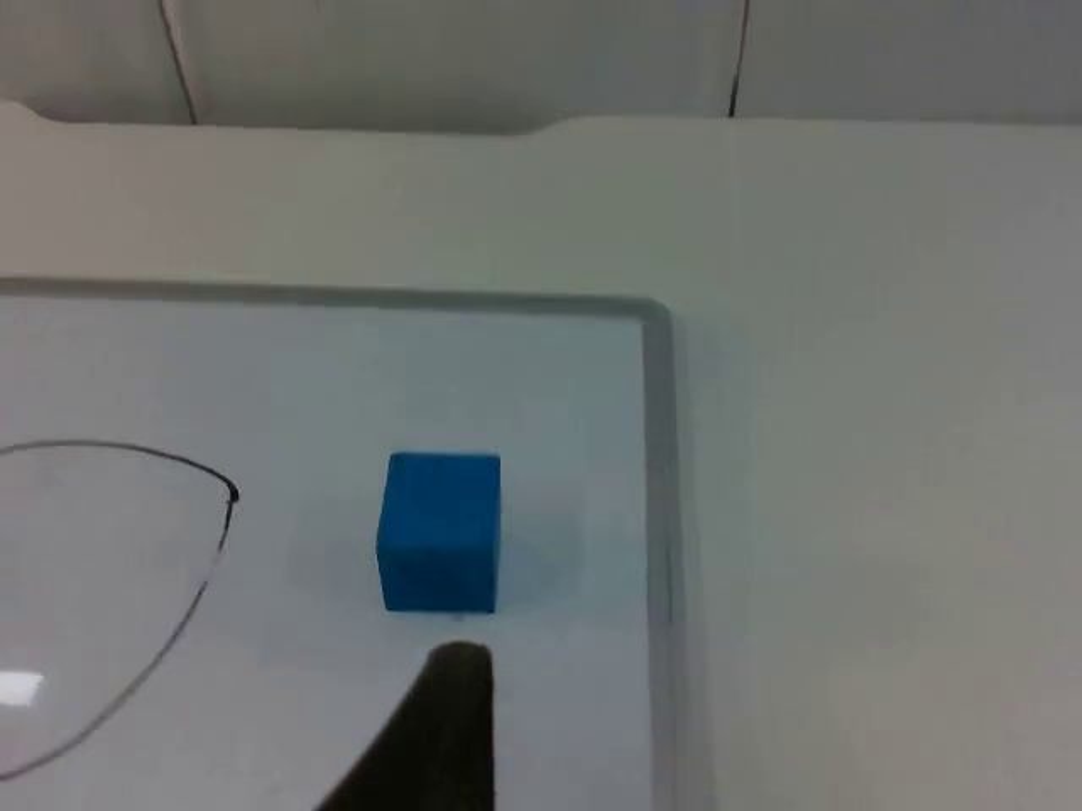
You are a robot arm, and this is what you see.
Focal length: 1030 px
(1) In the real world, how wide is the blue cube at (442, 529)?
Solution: I'd say 5.0cm.
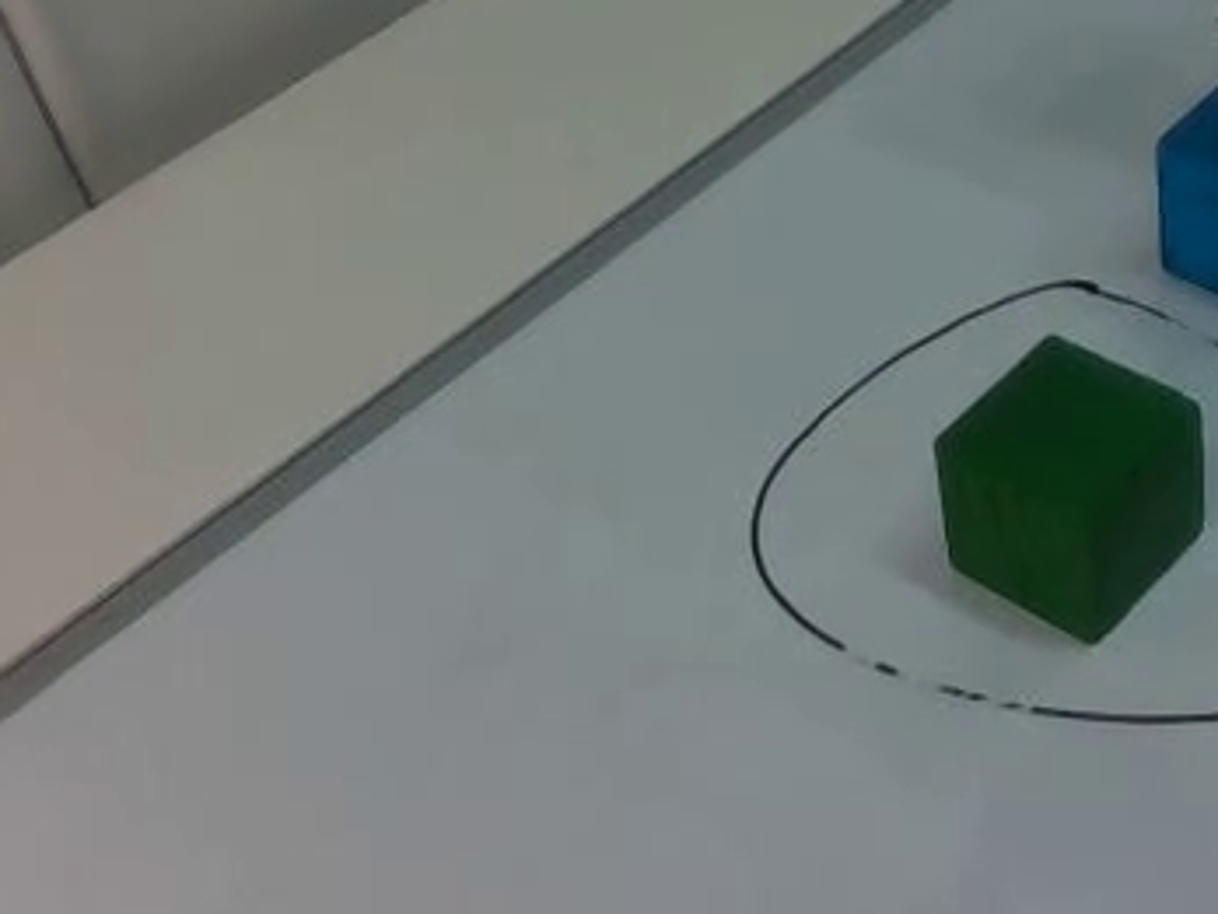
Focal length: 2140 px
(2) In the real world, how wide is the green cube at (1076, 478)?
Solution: I'd say 7.1cm.
